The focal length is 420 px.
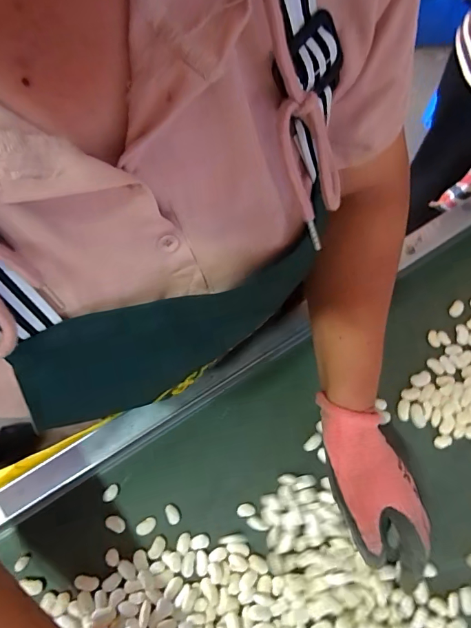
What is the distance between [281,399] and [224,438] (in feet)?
0.247

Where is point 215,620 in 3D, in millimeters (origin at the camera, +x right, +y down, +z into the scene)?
(-19, 287, 398)

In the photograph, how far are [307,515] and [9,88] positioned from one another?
423mm

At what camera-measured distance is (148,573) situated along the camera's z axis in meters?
0.411

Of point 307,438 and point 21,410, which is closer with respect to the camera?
point 21,410

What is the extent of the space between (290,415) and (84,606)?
0.270m

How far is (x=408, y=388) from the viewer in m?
0.480

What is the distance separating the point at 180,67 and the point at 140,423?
0.372m

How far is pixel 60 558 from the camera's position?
0.417 meters

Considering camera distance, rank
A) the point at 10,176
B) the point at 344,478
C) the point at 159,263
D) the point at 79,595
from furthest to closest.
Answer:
the point at 79,595 → the point at 344,478 → the point at 159,263 → the point at 10,176

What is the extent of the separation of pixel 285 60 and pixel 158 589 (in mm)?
445

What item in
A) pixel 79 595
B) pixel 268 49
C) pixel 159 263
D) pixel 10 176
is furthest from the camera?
pixel 79 595

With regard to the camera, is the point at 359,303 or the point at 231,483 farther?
the point at 231,483

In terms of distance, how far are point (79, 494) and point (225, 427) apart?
16.4 centimetres

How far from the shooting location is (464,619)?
0.406 m

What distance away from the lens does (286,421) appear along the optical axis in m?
0.462

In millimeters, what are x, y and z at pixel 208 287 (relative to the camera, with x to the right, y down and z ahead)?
(-16, -16, 250)

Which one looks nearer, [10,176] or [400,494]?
[10,176]

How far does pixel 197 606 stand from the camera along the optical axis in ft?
1.320

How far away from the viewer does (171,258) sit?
23.3 centimetres

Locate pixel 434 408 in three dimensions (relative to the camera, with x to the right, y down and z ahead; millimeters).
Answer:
(220, 105, 470)

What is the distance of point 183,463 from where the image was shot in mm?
447

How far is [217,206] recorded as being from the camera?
8.67 inches
